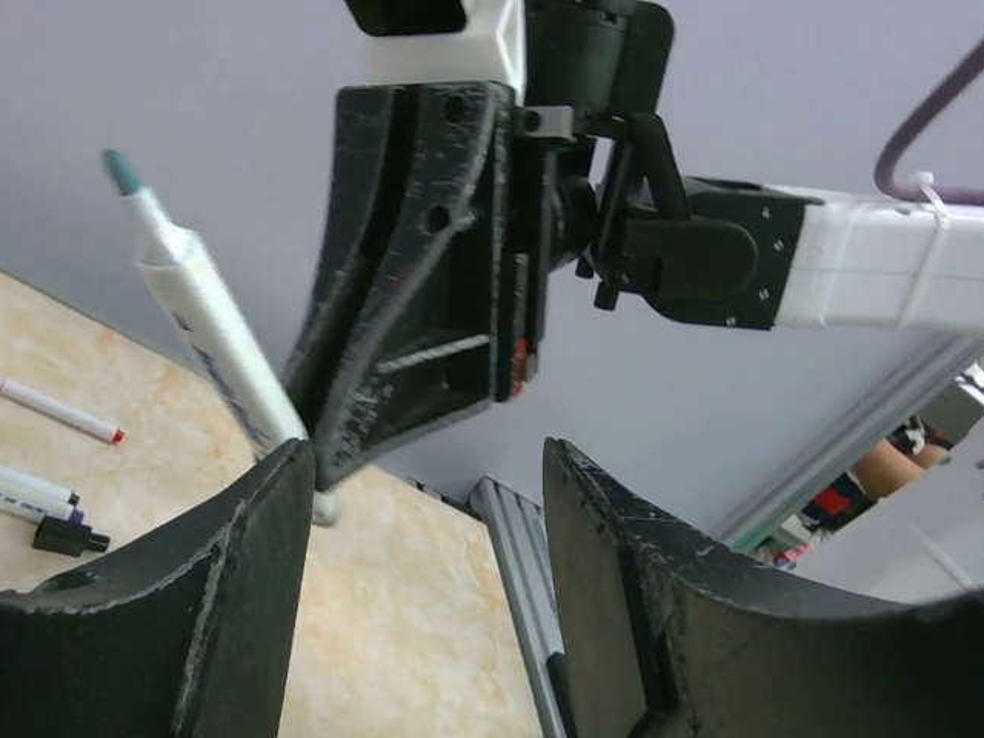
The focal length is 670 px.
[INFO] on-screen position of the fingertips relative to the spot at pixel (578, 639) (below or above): Above
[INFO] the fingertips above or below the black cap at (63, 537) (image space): Above
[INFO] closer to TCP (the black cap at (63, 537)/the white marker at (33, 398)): The black cap
